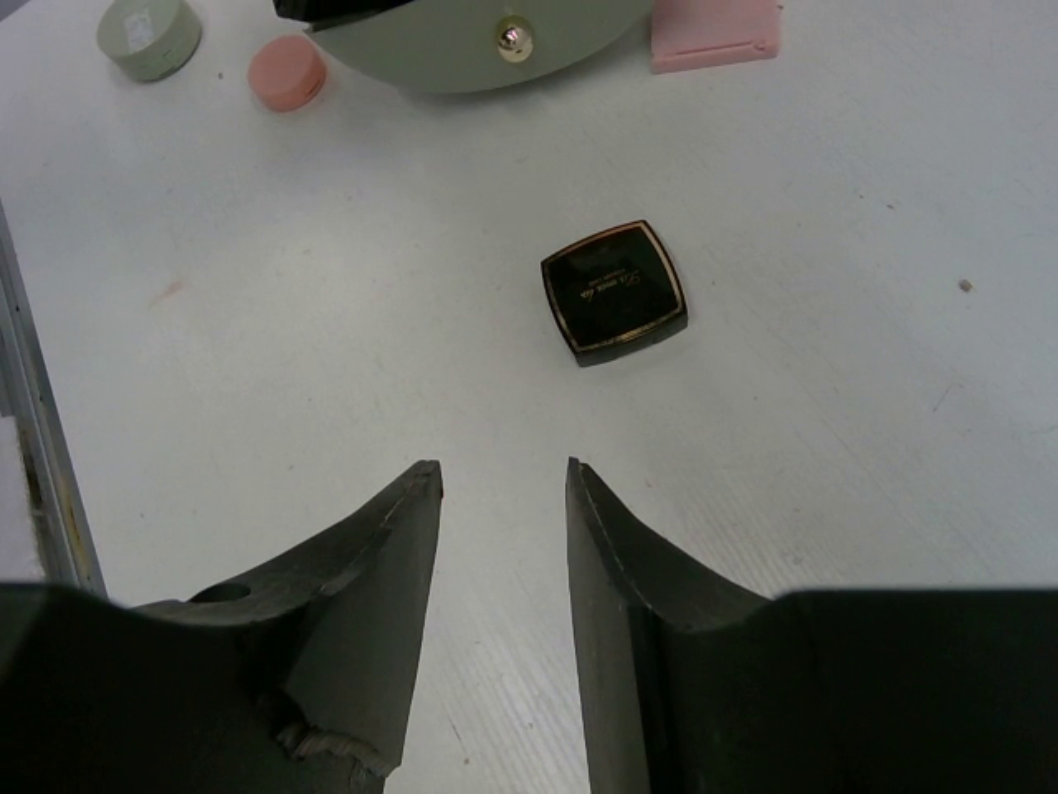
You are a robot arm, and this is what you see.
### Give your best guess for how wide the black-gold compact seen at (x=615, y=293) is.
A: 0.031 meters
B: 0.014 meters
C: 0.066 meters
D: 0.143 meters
C

